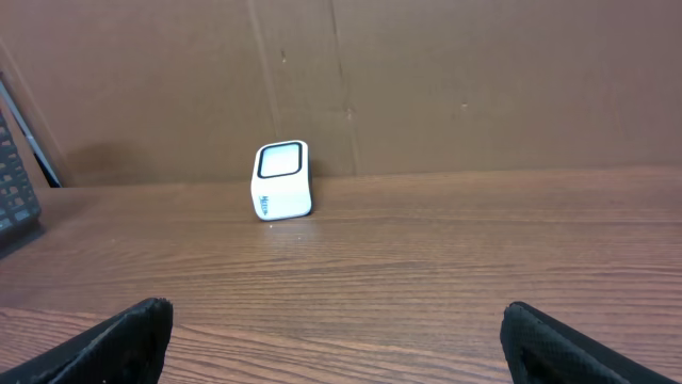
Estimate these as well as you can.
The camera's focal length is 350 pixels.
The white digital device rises 9 cm from the work surface.
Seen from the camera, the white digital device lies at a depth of 53 cm.
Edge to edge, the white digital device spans 9 cm.
